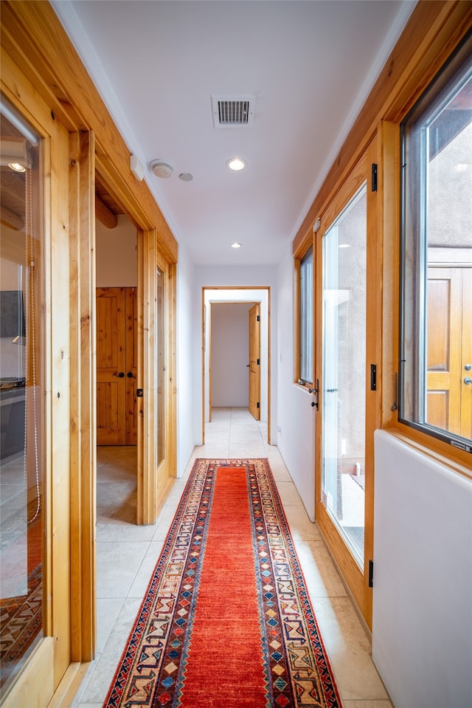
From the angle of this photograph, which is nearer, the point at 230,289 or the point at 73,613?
the point at 73,613

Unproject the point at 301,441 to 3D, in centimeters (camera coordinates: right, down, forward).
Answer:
(55, 74, 267)

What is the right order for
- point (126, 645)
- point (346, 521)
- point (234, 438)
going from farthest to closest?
point (234, 438) > point (346, 521) > point (126, 645)

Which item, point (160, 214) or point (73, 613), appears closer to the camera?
point (73, 613)

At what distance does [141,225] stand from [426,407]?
2043mm

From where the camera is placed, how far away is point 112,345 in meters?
4.20

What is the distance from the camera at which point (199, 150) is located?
1.77m

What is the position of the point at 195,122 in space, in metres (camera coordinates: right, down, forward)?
(-0.20, -1.14, 1.55)

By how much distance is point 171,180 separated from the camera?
6.91 feet

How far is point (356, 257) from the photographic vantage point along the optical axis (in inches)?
64.6

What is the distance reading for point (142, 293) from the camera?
2305 mm

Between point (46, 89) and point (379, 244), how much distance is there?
128 centimetres

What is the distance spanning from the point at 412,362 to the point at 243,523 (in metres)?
1.74

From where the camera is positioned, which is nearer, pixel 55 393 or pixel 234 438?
pixel 55 393

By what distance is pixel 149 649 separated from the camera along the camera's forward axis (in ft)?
4.30

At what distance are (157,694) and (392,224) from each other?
195 centimetres

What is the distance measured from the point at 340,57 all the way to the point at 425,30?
0.35m

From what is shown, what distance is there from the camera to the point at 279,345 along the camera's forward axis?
12.8 feet

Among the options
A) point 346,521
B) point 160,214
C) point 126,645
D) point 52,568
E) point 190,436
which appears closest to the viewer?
point 52,568

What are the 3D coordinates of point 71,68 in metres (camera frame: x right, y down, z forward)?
(-0.56, -0.97, 1.07)

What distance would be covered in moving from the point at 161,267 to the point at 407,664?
2788 millimetres

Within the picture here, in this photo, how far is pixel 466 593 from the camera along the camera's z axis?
740 mm

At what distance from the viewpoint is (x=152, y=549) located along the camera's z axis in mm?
1992
